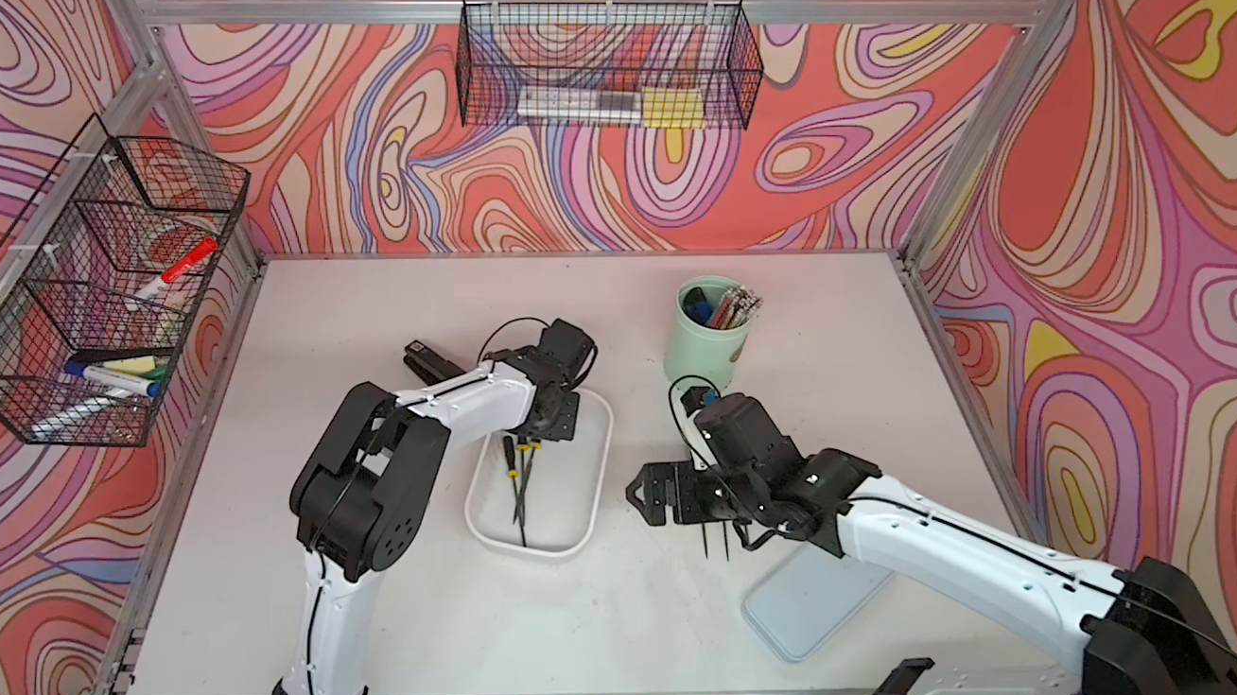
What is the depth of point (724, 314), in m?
0.93
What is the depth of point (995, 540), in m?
0.50
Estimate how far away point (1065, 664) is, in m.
0.45
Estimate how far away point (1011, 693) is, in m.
0.54
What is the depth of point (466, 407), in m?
0.64
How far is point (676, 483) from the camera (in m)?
0.73
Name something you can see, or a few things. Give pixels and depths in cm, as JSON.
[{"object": "pens in cup", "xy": [739, 303], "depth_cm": 91.8}, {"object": "translucent box lid", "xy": [797, 607], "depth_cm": 82.8}]
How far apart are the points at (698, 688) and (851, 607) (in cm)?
20.7
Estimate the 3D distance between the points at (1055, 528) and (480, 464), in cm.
77.2
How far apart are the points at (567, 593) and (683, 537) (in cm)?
16.7
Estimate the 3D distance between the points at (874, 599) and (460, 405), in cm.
58.5
